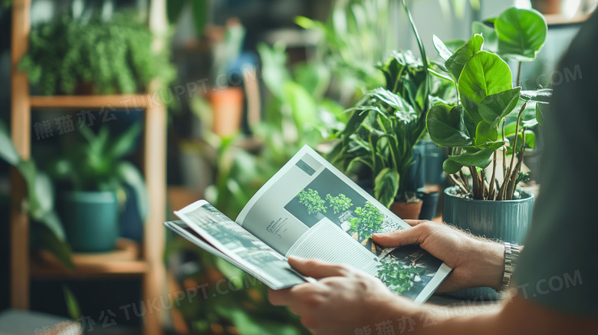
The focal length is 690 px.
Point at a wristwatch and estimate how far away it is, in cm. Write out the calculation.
Location: (509, 263)
Edge pixels: (504, 290), (513, 243)
Size in pixels = sqrt((513 - 504)^2 + (290 - 243)^2) = 48 px
True size ≈ 6.1 cm
Distance = focal length * true size / size in pixels = 690 * 6.1 / 48 = 87.7 cm
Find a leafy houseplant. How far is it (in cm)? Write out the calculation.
Location: (491, 127)
Edge pixels: (477, 295), (502, 12)
Size in pixels = sqrt((502 - 477)^2 + (295 - 12)^2) = 284 px
True size ≈ 37.9 cm
Distance = focal length * true size / size in pixels = 690 * 37.9 / 284 = 92.1 cm
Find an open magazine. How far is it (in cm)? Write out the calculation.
Location: (311, 231)
Edge pixels: (175, 212), (449, 267)
Size in pixels = sqrt((449 - 175)^2 + (267 - 212)^2) = 279 px
True size ≈ 36.5 cm
Distance = focal length * true size / size in pixels = 690 * 36.5 / 279 = 90.3 cm
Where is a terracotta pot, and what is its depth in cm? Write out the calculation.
Location: (227, 110)
Edge pixels: (225, 136), (228, 87)
Size in pixels = sqrt((228 - 225)^2 + (136 - 87)^2) = 49 px
True size ≈ 14.4 cm
Distance = focal length * true size / size in pixels = 690 * 14.4 / 49 = 202.8 cm
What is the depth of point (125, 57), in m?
1.650
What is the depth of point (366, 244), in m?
0.916
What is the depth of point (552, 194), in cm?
65.2
